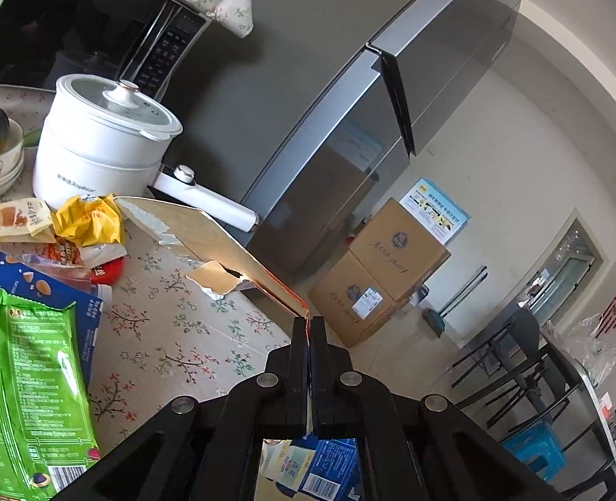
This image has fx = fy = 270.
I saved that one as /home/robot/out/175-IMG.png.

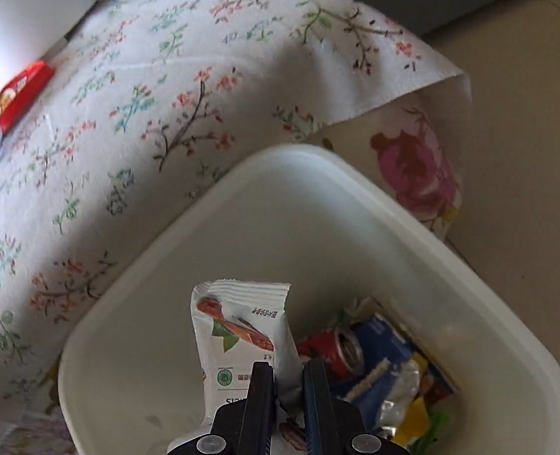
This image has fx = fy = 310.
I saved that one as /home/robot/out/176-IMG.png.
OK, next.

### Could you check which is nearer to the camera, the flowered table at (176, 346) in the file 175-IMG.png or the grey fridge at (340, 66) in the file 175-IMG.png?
the flowered table

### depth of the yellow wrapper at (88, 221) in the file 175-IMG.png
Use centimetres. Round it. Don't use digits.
twenty-eight centimetres

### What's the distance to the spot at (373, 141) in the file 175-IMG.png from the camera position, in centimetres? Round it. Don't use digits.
seventy-two centimetres

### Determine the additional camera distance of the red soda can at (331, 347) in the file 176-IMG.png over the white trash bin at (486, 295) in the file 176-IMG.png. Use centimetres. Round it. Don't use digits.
sixteen centimetres

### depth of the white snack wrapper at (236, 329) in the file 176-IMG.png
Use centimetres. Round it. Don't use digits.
thirteen centimetres

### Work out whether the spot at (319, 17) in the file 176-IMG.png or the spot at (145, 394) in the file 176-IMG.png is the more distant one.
the spot at (145, 394) in the file 176-IMG.png

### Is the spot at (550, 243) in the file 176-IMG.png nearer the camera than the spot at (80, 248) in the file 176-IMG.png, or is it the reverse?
the spot at (80, 248) in the file 176-IMG.png

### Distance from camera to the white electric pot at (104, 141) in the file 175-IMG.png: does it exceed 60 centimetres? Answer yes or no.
no

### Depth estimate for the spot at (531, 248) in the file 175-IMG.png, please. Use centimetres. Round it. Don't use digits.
two hundred twenty-one centimetres

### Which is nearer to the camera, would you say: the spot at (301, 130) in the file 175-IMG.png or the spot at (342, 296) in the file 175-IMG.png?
the spot at (301, 130) in the file 175-IMG.png

